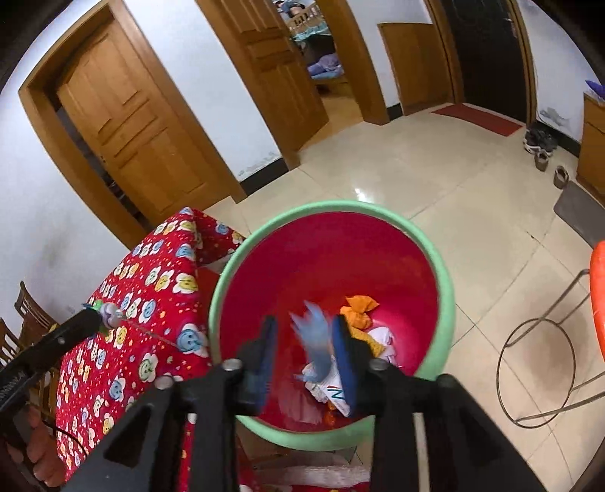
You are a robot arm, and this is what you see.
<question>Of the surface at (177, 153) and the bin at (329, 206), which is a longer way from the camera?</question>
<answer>the surface at (177, 153)</answer>
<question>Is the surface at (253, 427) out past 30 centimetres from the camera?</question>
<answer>no</answer>
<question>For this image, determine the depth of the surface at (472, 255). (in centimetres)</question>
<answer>67.9 centimetres</answer>
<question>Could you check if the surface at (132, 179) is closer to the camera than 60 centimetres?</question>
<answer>no</answer>
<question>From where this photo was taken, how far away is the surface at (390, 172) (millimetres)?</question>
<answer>1159 millimetres</answer>
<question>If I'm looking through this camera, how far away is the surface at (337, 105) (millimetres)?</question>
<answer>2385 millimetres</answer>
